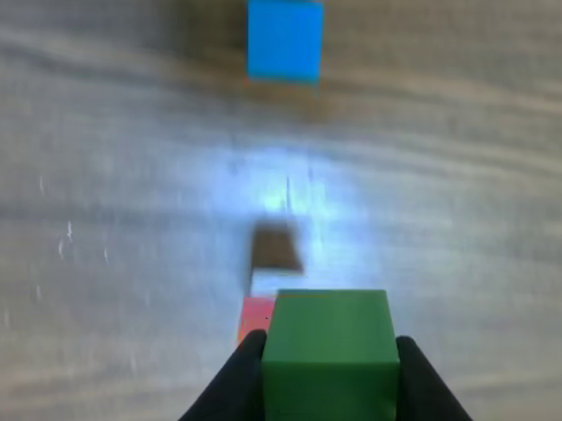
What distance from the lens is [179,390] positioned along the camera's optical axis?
0.246m

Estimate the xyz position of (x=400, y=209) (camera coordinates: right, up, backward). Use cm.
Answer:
(5.8, 0.0, -20.7)

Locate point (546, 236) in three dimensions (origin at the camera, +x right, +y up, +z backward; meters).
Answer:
(0.136, -0.013, -0.211)

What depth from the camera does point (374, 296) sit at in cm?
9.9

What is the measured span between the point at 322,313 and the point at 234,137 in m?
0.119

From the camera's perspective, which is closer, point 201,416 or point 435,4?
point 201,416

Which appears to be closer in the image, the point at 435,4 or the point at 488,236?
the point at 435,4

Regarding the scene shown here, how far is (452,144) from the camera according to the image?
19.6 cm

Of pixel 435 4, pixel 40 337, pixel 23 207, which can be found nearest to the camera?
pixel 435 4

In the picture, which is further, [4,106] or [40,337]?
[40,337]

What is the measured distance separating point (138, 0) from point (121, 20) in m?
0.011

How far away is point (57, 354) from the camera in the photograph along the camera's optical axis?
9.35 inches

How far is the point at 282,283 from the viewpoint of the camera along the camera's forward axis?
0.217m

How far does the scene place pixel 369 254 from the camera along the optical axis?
216 millimetres

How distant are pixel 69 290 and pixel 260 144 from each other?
0.119 meters

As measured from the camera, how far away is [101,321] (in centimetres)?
23.0

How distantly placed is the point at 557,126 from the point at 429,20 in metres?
0.081

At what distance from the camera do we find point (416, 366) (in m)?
0.078

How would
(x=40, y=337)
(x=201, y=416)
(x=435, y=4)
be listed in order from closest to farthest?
(x=201, y=416)
(x=435, y=4)
(x=40, y=337)

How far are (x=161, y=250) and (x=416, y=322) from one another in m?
0.137

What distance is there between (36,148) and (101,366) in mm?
117

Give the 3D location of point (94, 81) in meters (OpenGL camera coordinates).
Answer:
(-0.076, 0.053, -0.190)

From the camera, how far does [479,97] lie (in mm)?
188
